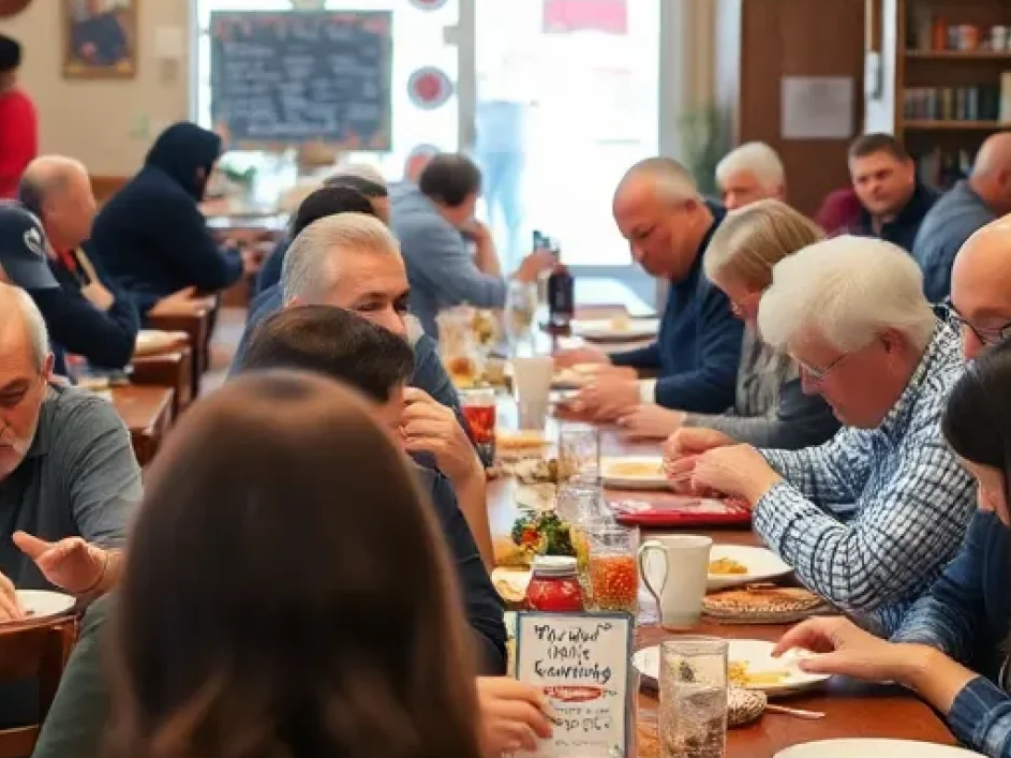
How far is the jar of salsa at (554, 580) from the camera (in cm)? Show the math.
Endpoints: (525, 592), (584, 592)
Actual span ≈ 7.8 cm
Span in the image = 584 − 525 = 59 px
Focal length ≈ 2440 px
Depth = focal length × actual span ÷ span in the image = 2440 × 7.8 ÷ 59 = 322.6 cm
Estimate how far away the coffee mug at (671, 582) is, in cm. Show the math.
Endpoints: (675, 534), (675, 630)
Actual span ≈ 14.5 cm
Span in the image = 630 − 534 = 96 px
Depth = focal length × actual span ÷ span in the image = 2440 × 14.5 ÷ 96 = 368.5 cm
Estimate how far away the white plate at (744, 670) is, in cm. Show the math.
Endpoints: (633, 663), (824, 676)
Actual span ≈ 26.7 cm
Span in the image = √((824 − 633)² + (676 − 663)²) = 191 px
Depth = focal length × actual span ÷ span in the image = 2440 × 26.7 ÷ 191 = 341.1 cm
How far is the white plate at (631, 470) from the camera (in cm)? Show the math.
Endpoints: (600, 474), (666, 474)
Actual span ≈ 13.8 cm
Span in the image = 666 − 600 = 66 px
Depth = focal length × actual span ÷ span in the image = 2440 × 13.8 ÷ 66 = 510.2 cm
